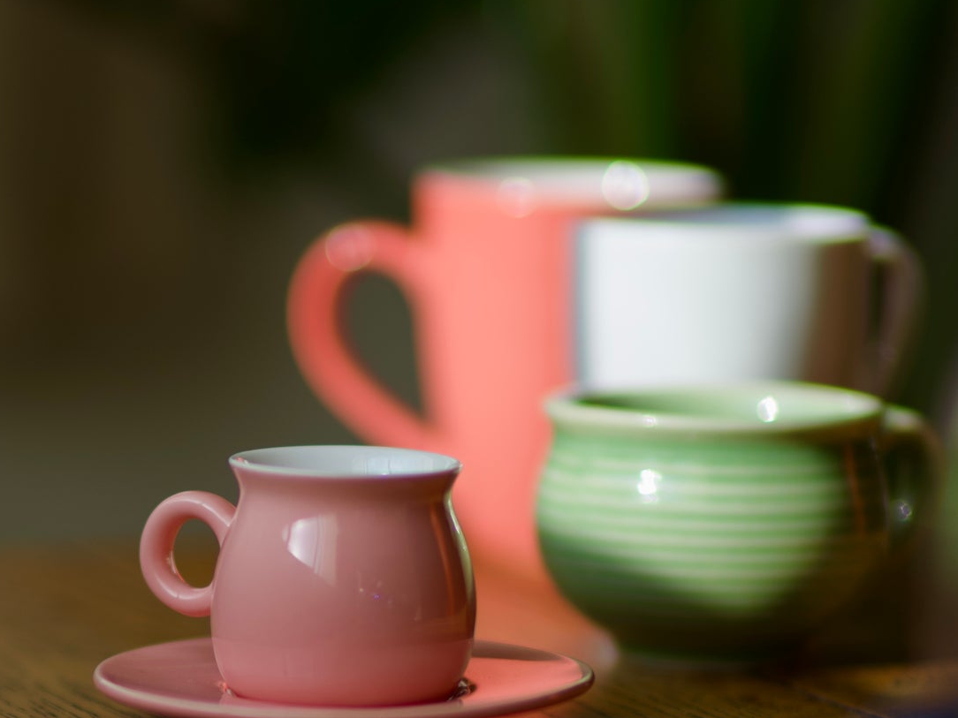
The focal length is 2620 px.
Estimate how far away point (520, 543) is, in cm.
85.2
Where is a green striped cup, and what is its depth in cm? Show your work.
Position in the image: (725, 509)
Edge pixels: (541, 535), (935, 478)
Apparent size = sqrt((935 - 541)^2 + (535 - 478)^2) = 398 px
Physical size ≈ 11.2 cm
Distance = focal length * physical size / apparent size = 2620 * 11.2 / 398 = 73.7 cm
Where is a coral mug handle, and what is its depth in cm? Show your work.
Position in the image: (330, 326)
Edge pixels: (343, 226), (371, 441)
Apparent size = sqrt((371 - 343)^2 + (441 - 226)^2) = 217 px
Physical size ≈ 7.5 cm
Distance = focal length * physical size / apparent size = 2620 * 7.5 / 217 = 90.6 cm
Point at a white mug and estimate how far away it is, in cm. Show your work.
Position in the image: (743, 298)
Edge pixels: (578, 298), (920, 298)
Apparent size = 920 - 578 = 342 px
Physical size ≈ 10.6 cm
Distance = focal length * physical size / apparent size = 2620 * 10.6 / 342 = 81.2 cm
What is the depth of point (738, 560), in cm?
72.4
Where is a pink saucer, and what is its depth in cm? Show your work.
Position in the image: (216, 704)
Edge pixels: (97, 688), (584, 688)
Apparent size = 584 - 97 = 487 px
Physical size ≈ 12.5 cm
Distance = focal length * physical size / apparent size = 2620 * 12.5 / 487 = 67.2 cm
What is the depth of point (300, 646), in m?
0.652
